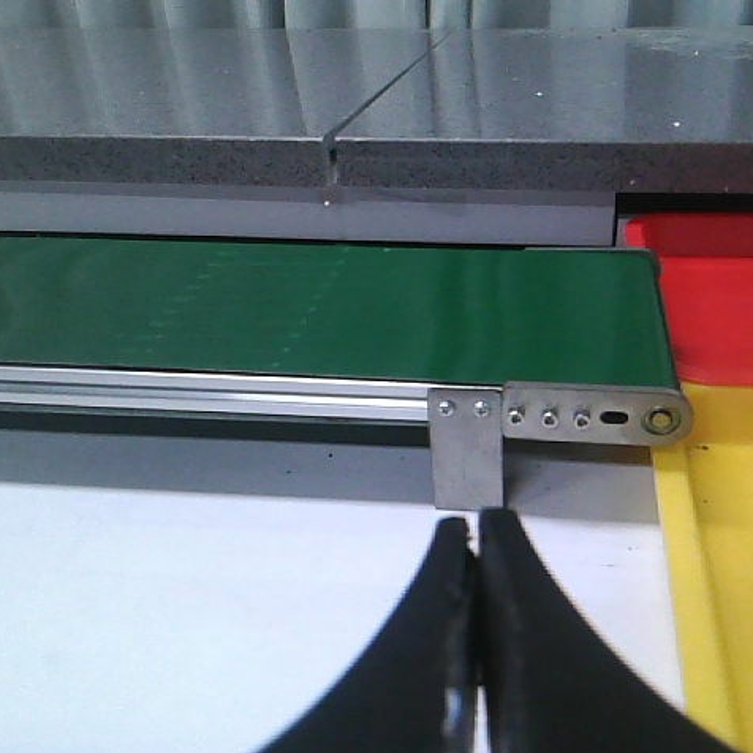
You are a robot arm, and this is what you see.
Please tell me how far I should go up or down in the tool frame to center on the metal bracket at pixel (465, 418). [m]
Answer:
Down by 0.074 m.
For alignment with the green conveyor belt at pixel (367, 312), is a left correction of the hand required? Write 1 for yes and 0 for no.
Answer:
1
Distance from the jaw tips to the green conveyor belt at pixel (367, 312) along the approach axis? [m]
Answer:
~0.288 m.
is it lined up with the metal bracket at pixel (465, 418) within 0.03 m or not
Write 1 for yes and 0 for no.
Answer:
0
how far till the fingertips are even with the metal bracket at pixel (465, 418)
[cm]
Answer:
~21.6 cm.
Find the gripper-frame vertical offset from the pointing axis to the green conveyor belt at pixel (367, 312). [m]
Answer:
Down by 0.047 m.
